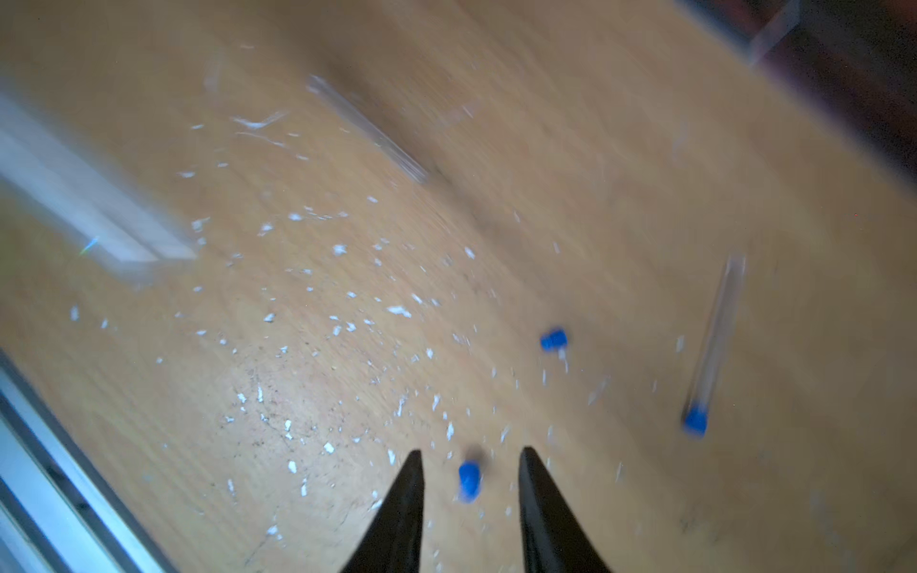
**Question:** The small blue stopper at pixel [555, 339], relative to the gripper: left side or right side?
**Answer:** right

**Question:** Give the along-axis distance from the fingertip plane to the small blue stopper at pixel [555, 339]. [centimetres] Roughly is fine. Number only.
**Answer:** 17

